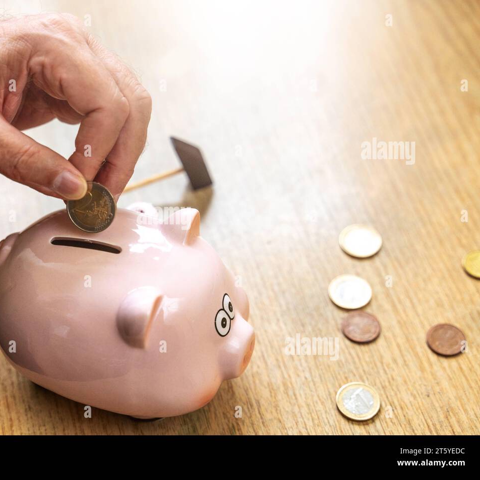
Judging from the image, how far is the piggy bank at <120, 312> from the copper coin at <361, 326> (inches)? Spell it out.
six inches
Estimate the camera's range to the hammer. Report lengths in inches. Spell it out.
twenty-five inches
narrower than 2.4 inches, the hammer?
yes
